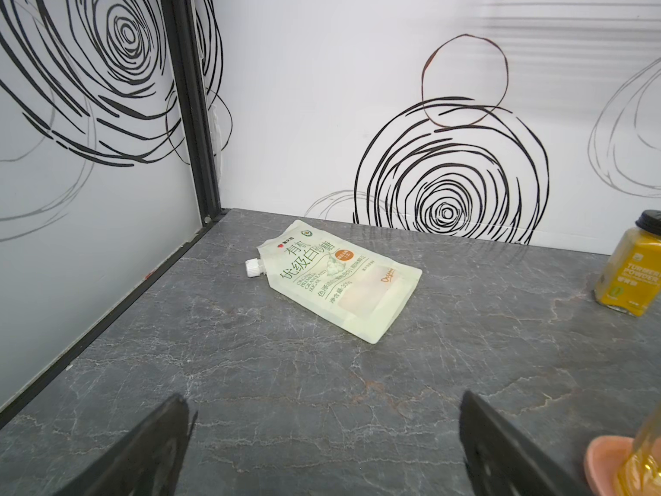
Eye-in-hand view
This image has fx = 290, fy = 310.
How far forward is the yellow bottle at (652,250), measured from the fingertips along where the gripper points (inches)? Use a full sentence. In the gripper's forward direction, the gap from the tips to the yellow bottle at (652,250) measures 7.9 inches.
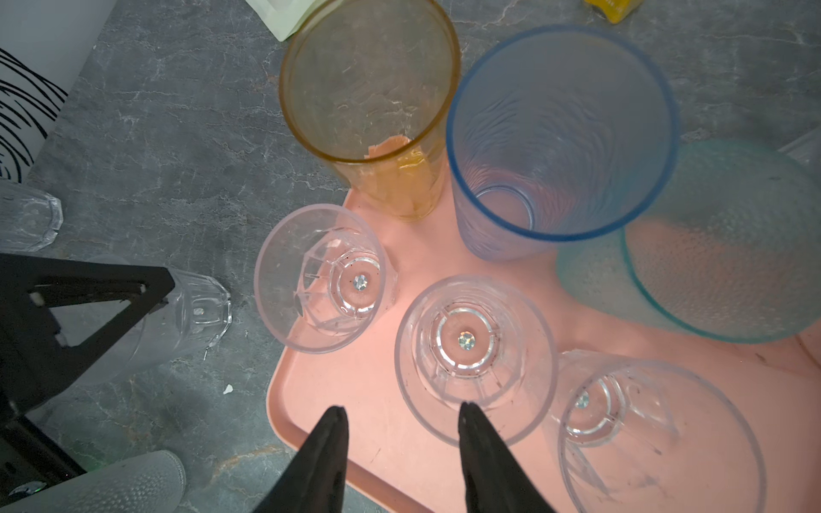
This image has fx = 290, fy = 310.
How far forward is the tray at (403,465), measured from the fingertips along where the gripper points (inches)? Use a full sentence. In the gripper's forward direction, the gap from the tips to the tray measures 2.9 inches.
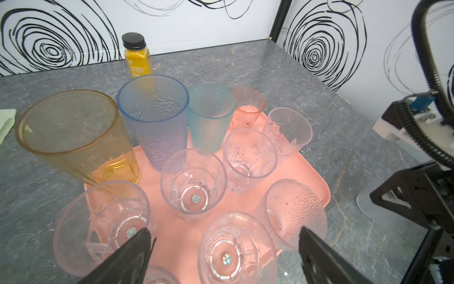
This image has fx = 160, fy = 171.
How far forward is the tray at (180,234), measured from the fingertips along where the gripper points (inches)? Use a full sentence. In the gripper's forward direction, the gap from the tips to the tray measures 3.9 inches.
